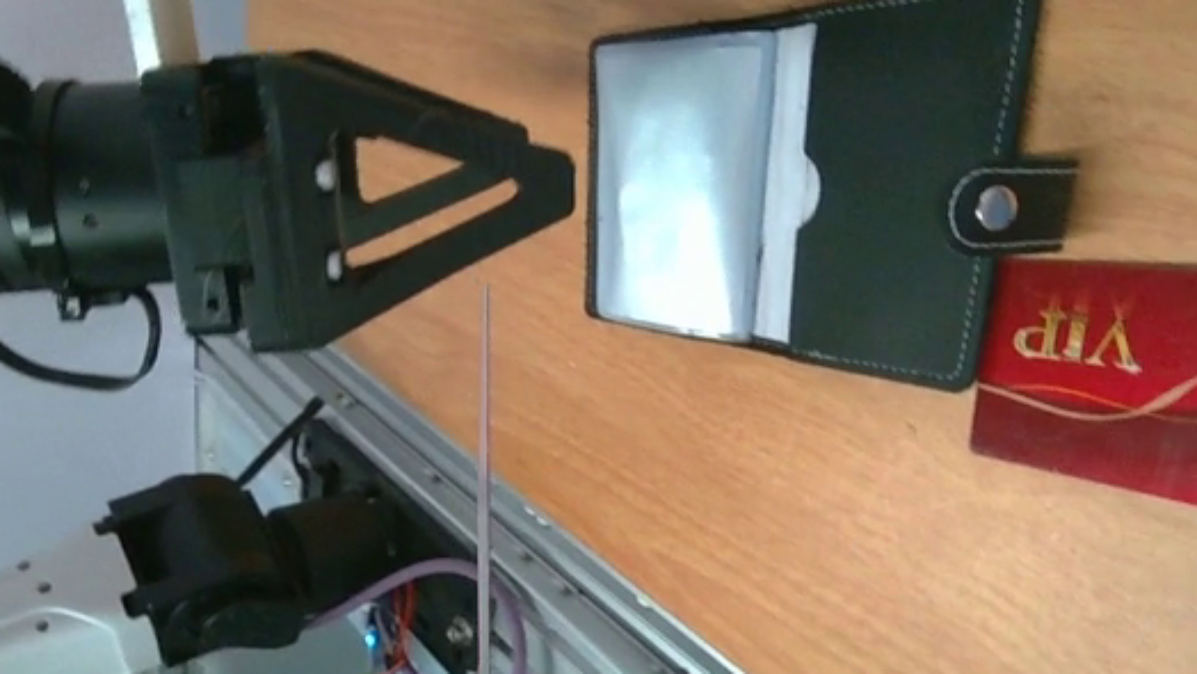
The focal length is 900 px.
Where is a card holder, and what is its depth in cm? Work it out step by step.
Location: (809, 183)
Edge pixels: (828, 365), (832, 6)
Span in pixels = √((832 − 828)² + (365 − 6)²) = 359 px
Actual span ≈ 10.3 cm
Depth = focal length × actual span ÷ span in pixels = 900 × 10.3 ÷ 359 = 25.8 cm
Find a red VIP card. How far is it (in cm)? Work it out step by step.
Location: (1097, 373)
Edge pixels: (1093, 479), (1105, 264)
Span in pixels = √((1105 − 1093)² + (479 − 264)²) = 215 px
Actual span ≈ 5.3 cm
Depth = focal length × actual span ÷ span in pixels = 900 × 5.3 ÷ 215 = 22.2 cm
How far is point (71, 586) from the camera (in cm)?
40.6
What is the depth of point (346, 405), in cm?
55.3
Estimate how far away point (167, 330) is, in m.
0.733
